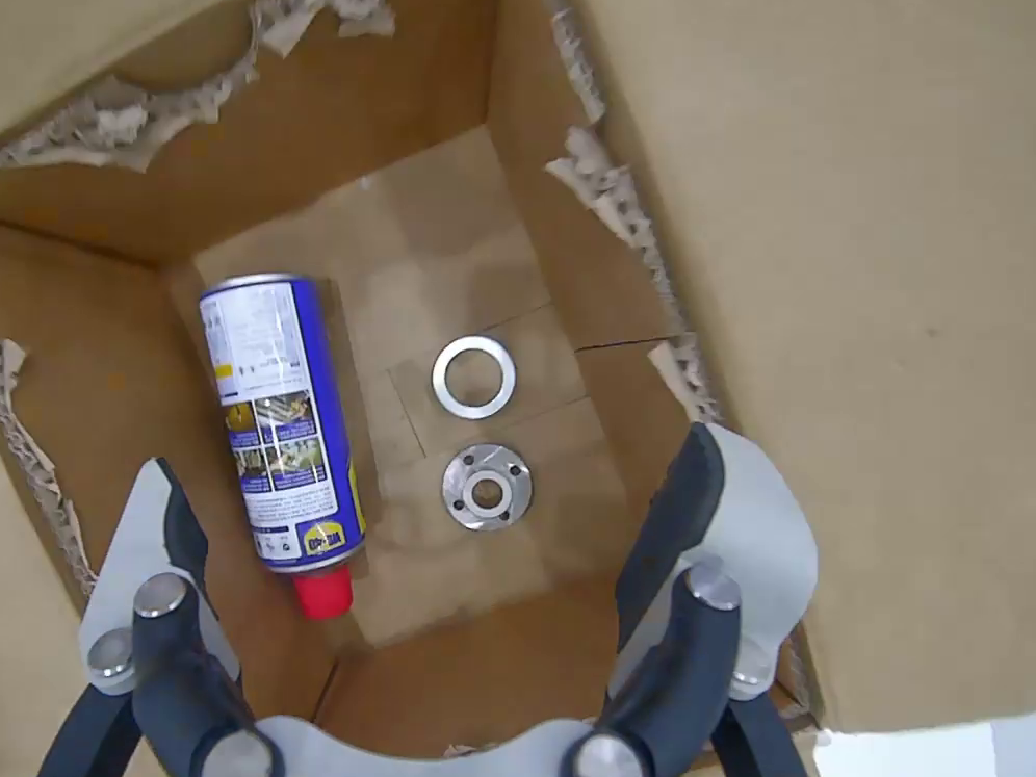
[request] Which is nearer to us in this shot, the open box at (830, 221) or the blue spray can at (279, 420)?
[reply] the open box
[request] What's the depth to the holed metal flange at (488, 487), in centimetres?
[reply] around 32.2 centimetres
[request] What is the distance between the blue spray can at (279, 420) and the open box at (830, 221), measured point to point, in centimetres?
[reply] around 24.0 centimetres
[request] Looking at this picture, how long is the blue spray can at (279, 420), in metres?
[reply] around 0.194 metres
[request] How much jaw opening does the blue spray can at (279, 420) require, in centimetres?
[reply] around 6.0 centimetres
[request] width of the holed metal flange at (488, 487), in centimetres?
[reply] around 5.7 centimetres
